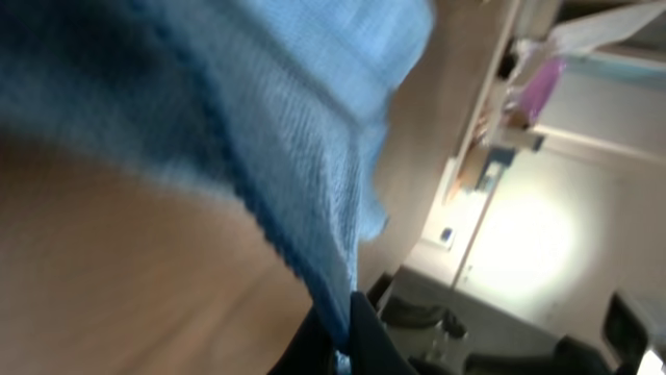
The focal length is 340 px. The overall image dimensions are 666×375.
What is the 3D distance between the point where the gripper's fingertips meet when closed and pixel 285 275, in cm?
14.7

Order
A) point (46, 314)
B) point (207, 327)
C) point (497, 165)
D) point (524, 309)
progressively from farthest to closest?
point (524, 309), point (497, 165), point (207, 327), point (46, 314)

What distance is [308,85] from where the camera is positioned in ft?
0.55

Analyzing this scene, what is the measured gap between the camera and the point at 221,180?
13.8cm

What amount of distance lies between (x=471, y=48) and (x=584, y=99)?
2768mm

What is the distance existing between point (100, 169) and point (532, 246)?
3803 millimetres

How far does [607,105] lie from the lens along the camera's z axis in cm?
262.1

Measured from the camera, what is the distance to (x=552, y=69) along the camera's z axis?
5.063 feet

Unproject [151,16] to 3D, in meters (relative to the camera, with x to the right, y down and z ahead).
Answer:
(-0.049, -0.046, 0.090)

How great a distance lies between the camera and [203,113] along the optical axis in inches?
4.41

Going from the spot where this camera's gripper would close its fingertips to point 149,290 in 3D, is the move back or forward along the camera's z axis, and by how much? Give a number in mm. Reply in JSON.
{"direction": "forward", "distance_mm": 32}

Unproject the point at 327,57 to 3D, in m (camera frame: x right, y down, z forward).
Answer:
(-0.004, -0.069, 0.178)

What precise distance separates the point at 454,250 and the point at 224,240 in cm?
378.8

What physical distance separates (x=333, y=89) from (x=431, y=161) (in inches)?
19.48

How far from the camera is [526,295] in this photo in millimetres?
3400

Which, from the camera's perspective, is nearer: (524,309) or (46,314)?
(46,314)

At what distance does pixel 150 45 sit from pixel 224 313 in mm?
139

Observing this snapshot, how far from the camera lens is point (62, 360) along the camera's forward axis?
106mm

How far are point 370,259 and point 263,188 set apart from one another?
1.275 ft

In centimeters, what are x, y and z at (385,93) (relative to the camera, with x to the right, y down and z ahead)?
(3.7, -7.1, 25.2)

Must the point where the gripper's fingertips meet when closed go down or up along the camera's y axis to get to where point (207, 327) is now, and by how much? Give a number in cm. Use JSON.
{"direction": "down", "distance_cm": 3.8}

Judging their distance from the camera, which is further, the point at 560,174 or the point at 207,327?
the point at 560,174

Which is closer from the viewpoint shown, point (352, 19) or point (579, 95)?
point (352, 19)

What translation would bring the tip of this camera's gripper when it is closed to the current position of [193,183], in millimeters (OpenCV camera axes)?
(-53, -35, 32)

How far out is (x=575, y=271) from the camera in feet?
10.39

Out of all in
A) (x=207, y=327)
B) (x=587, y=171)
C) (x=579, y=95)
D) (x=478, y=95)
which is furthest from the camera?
(x=587, y=171)

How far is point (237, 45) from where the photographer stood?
0.12m
